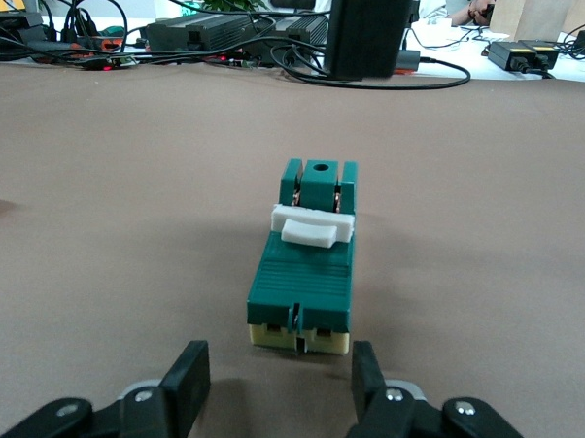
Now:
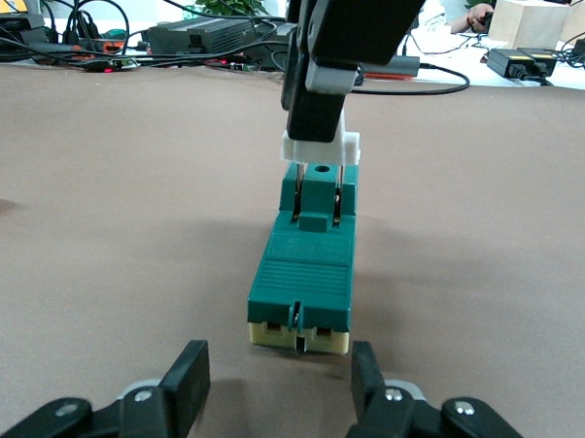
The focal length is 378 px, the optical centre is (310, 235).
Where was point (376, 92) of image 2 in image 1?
[376, 87]
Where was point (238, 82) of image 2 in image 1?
[237, 78]
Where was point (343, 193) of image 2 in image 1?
[342, 192]
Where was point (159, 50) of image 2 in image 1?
[158, 46]
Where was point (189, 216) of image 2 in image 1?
[189, 215]
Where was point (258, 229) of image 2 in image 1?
[258, 229]
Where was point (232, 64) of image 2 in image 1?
[231, 60]
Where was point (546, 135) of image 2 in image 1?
[548, 129]
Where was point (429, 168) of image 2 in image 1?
[429, 164]
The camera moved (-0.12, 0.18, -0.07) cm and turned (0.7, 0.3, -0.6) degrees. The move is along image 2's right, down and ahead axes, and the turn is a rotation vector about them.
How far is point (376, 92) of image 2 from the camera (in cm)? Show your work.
Same point in image 1: (376, 87)
Lens distortion: small
Corrected for the turn = (376, 87) rotated by (-0.7, -0.3, 0.6) degrees = (375, 93)
Disparity in x = 375 - 376 = -1 px, too small to triangulate
Estimated depth ≈ 52.0 cm
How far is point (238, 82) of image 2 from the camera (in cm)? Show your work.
Same point in image 1: (237, 78)
Lens distortion: small
Corrected for the turn = (237, 78) rotated by (-0.7, -0.3, 0.6) degrees = (237, 82)
Disparity in x = 237 - 238 = -1 px, too small to triangulate
Estimated depth ≈ 56.8 cm
